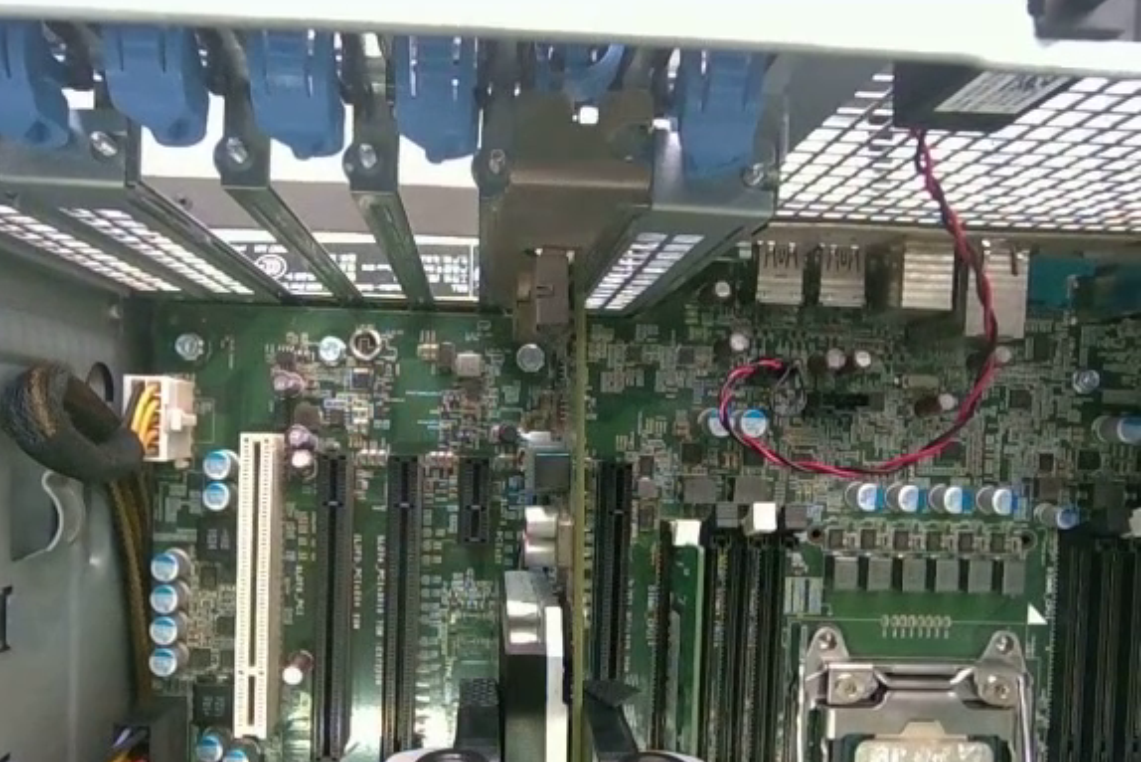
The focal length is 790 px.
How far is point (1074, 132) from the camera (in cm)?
13.5
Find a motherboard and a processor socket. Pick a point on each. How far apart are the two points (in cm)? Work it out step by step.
Motherboard: pixel (468, 400), depth ≈ 23.3 cm
Processor socket: pixel (921, 741), depth ≈ 23.3 cm
Offset across the image ≈ 17.0 cm
Depth offset = 23.3 − 23.3 = 0.0 cm
Total distance = √(offset across the image² + depth offset²) = √(17.0² + 0.0²) = 17.0 cm
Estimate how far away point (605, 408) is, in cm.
23.4
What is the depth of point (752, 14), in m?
0.082
